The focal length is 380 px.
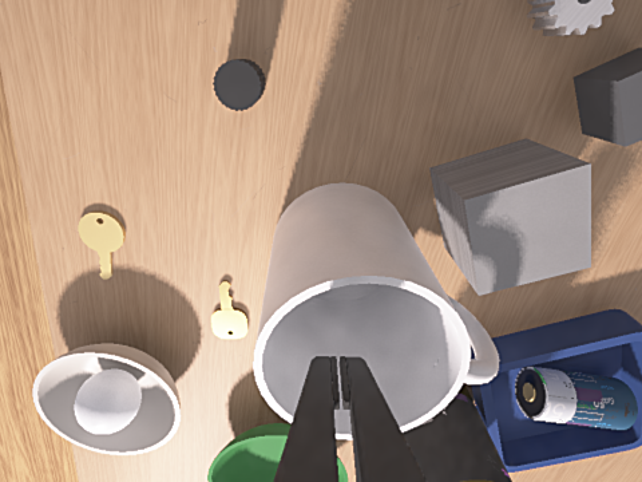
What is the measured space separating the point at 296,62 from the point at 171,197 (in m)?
0.099

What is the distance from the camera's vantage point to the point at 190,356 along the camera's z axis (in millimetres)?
265

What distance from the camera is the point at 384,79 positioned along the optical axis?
7.55 inches

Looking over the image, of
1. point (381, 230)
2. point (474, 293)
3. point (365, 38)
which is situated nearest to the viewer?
point (381, 230)

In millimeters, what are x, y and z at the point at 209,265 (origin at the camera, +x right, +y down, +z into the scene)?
(-69, 15, 234)

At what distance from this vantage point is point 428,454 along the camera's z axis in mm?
232

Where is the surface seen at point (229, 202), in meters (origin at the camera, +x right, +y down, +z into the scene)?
(-0.053, -0.022, 0.216)

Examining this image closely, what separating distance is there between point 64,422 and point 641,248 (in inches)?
15.25

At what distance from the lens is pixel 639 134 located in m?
0.179

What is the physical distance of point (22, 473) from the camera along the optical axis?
1625mm

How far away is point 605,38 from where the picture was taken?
188 mm

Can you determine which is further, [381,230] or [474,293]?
[474,293]

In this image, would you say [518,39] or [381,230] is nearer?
[381,230]

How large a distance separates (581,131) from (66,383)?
0.350m

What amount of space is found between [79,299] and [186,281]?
72 millimetres

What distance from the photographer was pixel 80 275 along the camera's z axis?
233mm

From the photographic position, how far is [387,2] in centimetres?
17.7
